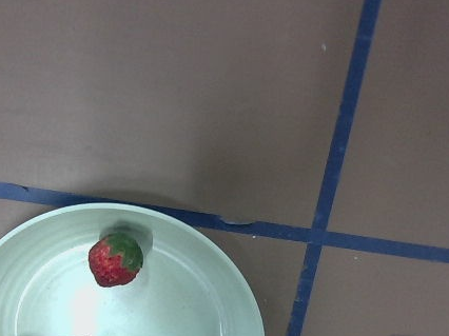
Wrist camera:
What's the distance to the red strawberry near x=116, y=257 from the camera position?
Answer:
28.7 centimetres
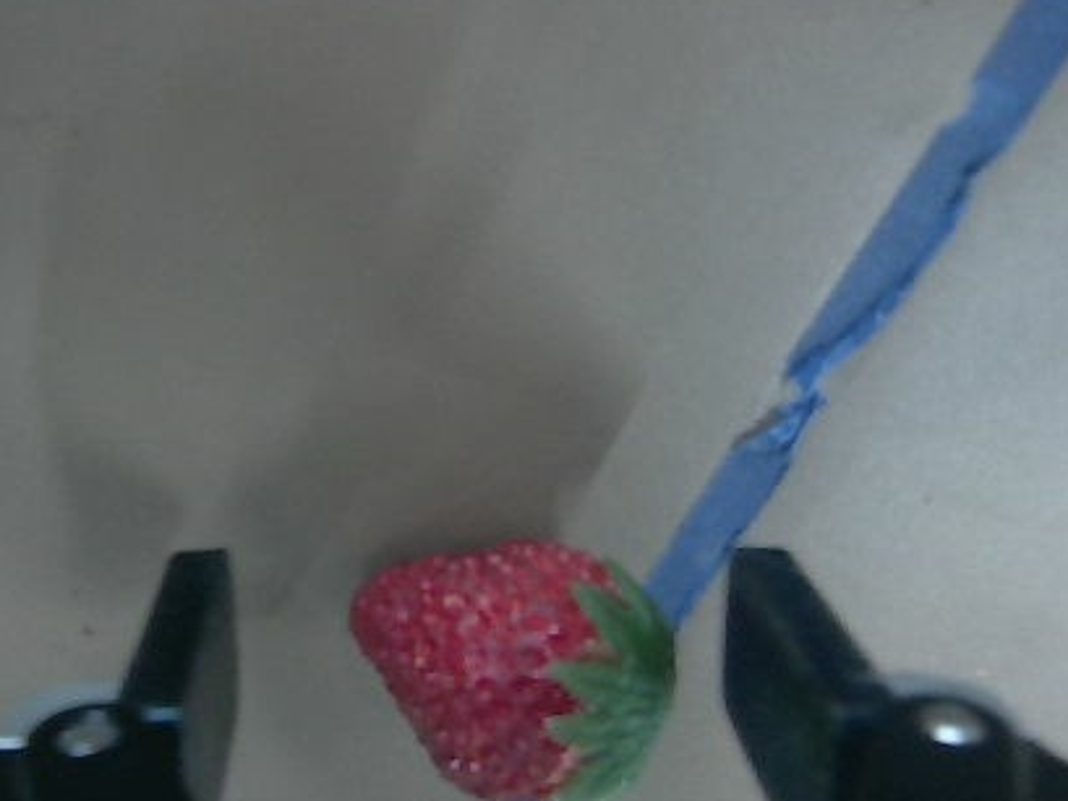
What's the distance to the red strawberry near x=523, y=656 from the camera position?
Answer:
13.9 centimetres
